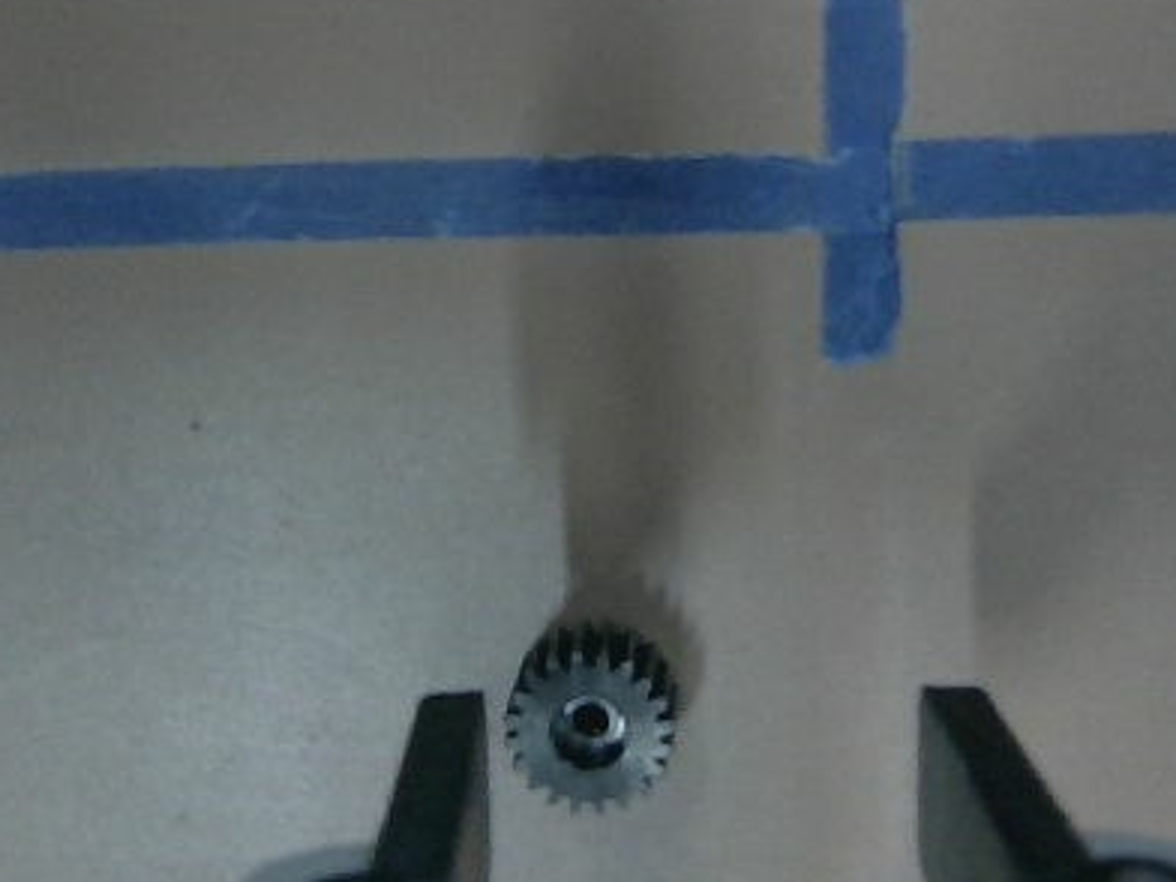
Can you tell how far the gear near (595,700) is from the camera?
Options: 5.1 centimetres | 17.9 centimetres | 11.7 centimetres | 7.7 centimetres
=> 17.9 centimetres
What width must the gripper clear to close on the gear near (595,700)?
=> 2.1 centimetres
